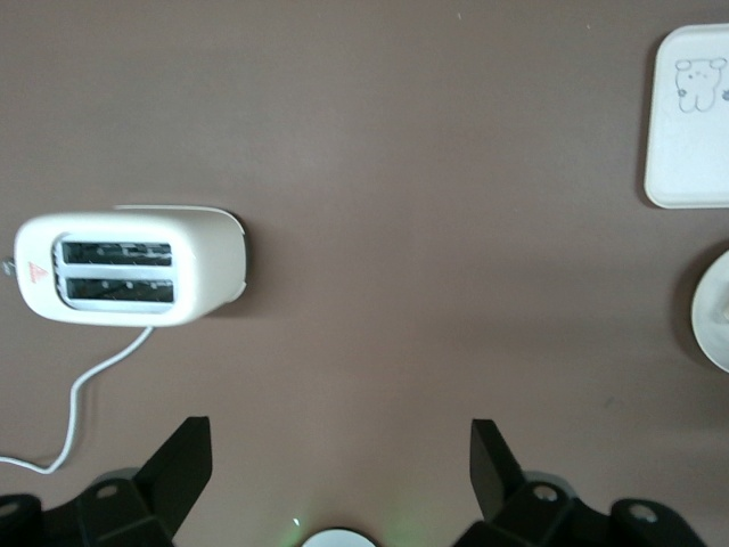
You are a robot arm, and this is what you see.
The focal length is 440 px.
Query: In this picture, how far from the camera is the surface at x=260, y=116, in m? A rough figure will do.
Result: about 0.60 metres
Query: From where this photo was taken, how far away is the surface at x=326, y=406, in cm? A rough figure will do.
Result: about 67 centimetres
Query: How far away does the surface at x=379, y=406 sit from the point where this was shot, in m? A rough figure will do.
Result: about 0.67 metres
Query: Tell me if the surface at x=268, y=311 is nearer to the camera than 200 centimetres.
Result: yes
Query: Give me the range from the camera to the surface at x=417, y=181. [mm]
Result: about 604 millimetres
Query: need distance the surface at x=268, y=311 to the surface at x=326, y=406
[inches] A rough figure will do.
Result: about 7 inches
